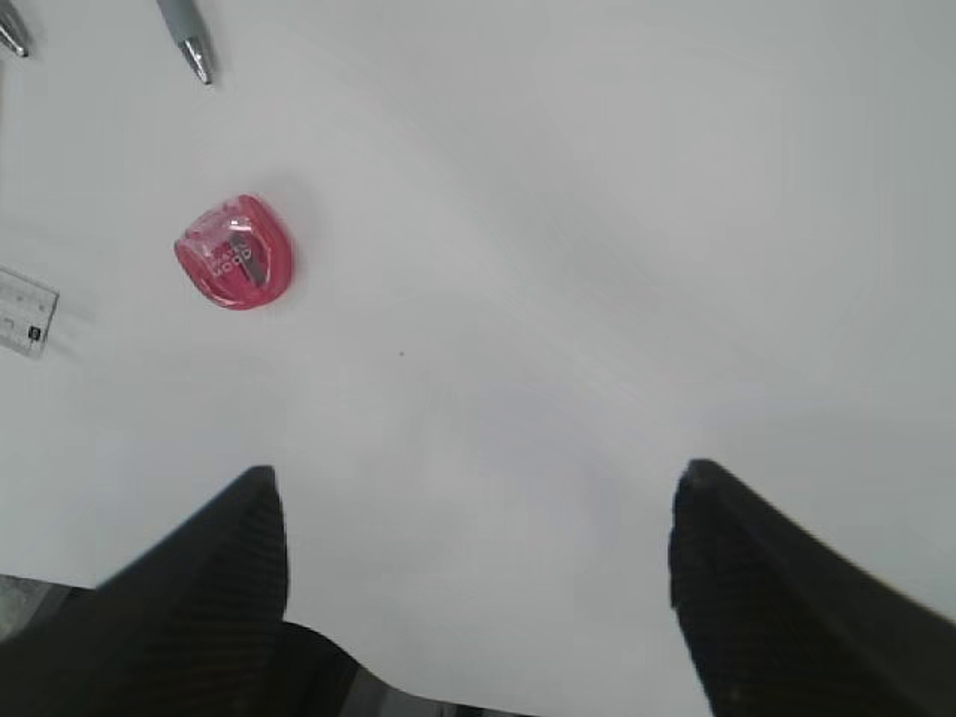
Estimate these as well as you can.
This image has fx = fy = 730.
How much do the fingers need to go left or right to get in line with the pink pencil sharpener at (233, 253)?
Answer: left by 8.8 cm
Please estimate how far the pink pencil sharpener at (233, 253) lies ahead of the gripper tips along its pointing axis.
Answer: 16.9 cm
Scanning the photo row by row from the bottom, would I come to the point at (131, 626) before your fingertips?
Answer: yes
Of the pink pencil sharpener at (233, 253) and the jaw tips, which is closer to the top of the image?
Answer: the pink pencil sharpener at (233, 253)
